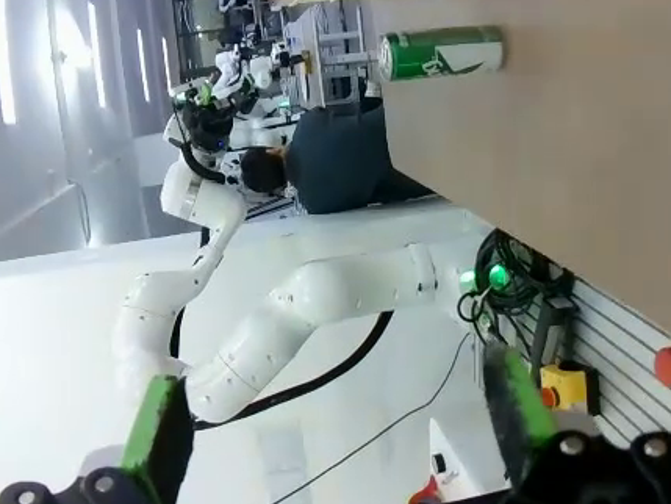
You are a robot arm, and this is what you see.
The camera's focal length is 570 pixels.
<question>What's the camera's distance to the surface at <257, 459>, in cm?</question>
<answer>213.3 cm.</answer>
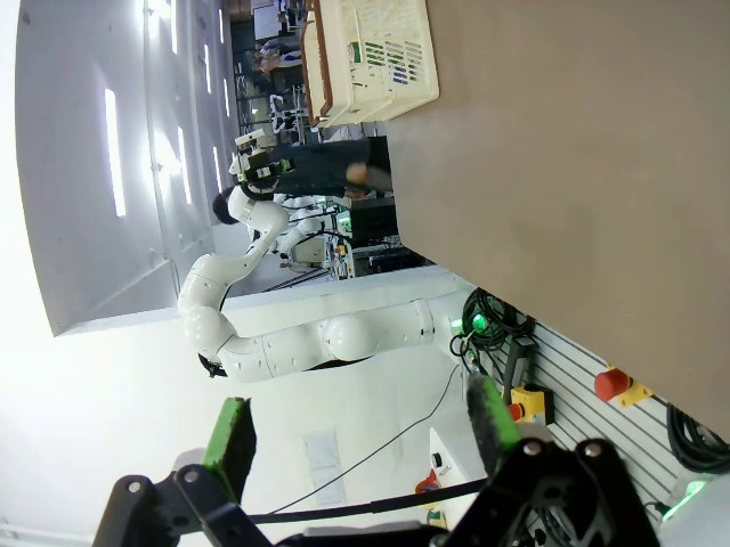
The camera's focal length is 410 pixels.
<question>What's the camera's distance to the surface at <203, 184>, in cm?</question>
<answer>540.7 cm.</answer>
